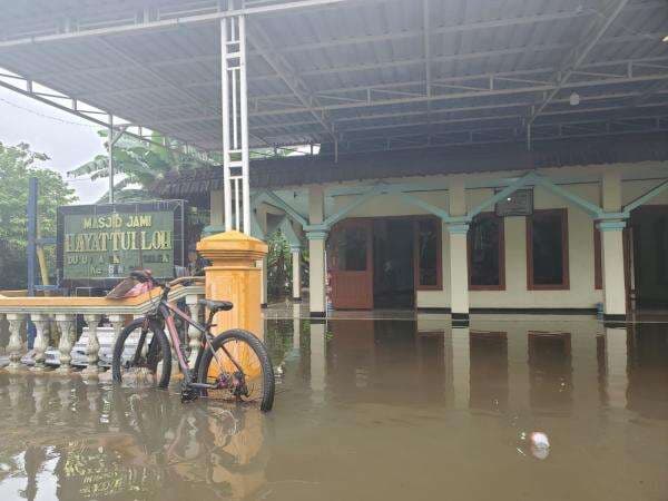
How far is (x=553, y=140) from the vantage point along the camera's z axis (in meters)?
9.28

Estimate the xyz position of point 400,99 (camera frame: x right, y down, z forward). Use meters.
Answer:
(1.00, -2.28, 7.39)

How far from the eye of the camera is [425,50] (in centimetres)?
598

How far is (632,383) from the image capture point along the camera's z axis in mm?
4523

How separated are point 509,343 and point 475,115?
4.10 m

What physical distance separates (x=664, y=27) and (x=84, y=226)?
22.9 ft

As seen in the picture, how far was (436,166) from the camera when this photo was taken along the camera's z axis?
8.66 meters

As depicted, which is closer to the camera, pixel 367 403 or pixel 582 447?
pixel 582 447

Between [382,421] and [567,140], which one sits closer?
[382,421]

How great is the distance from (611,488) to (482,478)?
0.61 m

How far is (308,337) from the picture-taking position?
777 cm

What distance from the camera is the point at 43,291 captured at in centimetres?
611

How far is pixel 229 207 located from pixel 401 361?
8.85 ft

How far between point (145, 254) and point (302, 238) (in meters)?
12.7

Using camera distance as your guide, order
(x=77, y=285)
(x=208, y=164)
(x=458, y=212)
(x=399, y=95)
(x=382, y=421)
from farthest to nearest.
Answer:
(x=208, y=164)
(x=458, y=212)
(x=399, y=95)
(x=77, y=285)
(x=382, y=421)

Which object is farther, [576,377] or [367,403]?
[576,377]

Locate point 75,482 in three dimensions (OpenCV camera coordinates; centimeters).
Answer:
(-134, 121, 254)

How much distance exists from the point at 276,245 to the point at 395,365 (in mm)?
15102

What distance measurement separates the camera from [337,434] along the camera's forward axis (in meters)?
3.21

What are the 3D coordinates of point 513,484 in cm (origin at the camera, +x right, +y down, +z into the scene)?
(90, 117, 245)

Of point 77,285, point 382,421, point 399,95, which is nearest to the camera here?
point 382,421

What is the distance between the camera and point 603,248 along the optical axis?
8906 mm

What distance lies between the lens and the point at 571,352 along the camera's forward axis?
6.16 m
